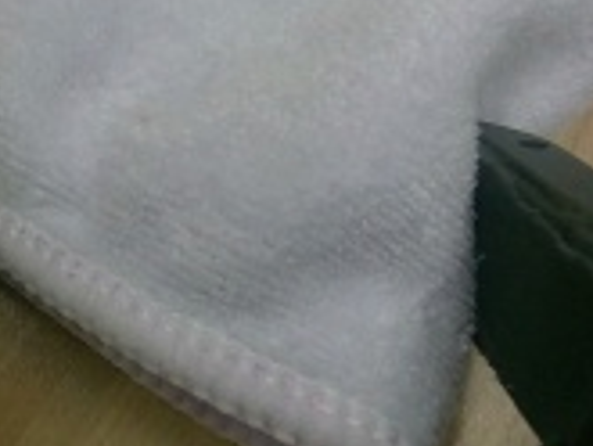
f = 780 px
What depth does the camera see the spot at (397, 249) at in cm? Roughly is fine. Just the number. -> 9
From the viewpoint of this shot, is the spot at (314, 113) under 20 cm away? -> Yes.
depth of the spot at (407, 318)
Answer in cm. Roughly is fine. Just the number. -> 9
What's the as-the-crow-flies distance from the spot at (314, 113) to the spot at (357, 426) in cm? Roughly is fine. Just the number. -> 3
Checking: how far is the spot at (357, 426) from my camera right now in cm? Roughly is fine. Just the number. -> 8
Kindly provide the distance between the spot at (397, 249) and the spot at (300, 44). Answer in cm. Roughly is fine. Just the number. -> 3
